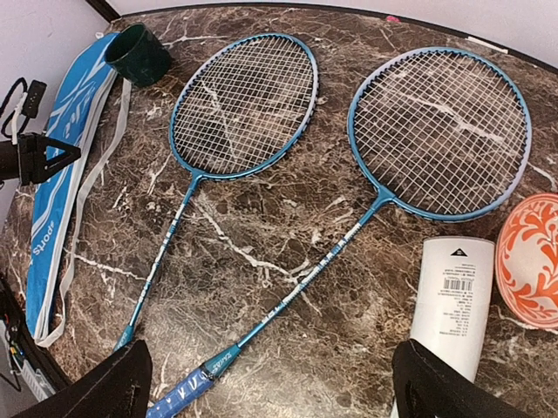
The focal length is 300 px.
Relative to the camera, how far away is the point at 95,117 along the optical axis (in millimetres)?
468

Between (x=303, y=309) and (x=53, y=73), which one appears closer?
(x=303, y=309)

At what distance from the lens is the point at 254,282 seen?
0.31 meters

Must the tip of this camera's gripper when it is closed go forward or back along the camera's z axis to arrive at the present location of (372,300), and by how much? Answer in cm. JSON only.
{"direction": "forward", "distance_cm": 17.2}

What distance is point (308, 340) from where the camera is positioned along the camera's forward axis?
27.5cm

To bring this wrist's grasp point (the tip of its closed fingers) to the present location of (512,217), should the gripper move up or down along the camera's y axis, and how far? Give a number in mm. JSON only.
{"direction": "up", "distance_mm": 45}

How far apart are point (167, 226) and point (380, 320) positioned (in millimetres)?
270

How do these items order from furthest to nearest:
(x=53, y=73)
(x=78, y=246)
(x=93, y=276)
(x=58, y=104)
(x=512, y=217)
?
(x=53, y=73) → (x=58, y=104) → (x=78, y=246) → (x=93, y=276) → (x=512, y=217)

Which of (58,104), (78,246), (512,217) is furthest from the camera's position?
(58,104)

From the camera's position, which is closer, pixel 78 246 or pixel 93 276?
pixel 93 276

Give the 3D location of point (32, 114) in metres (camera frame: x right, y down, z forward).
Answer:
(-0.326, -0.130, 0.305)

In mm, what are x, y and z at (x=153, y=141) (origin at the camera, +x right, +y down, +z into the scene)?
(-175, -101, 413)

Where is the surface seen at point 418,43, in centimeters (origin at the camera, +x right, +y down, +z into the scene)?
(19.6, -22.0, 32.0)

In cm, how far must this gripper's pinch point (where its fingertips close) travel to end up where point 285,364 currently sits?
21.0

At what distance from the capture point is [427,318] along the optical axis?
7.83 inches

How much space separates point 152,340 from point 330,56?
431mm

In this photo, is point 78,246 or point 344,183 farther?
point 78,246

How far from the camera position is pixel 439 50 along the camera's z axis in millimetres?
302

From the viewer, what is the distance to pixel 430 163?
0.913 ft

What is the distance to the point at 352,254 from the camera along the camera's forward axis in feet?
0.93

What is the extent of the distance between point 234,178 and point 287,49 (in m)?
0.20

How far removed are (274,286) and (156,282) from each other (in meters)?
0.15

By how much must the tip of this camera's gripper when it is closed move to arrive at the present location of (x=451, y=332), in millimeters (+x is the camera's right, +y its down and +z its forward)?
(133, 39, 88)

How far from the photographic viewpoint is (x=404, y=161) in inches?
11.41

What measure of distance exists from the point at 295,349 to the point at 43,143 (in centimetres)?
40.7

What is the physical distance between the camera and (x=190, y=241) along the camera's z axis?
1.136ft

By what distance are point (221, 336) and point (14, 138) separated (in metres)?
0.38
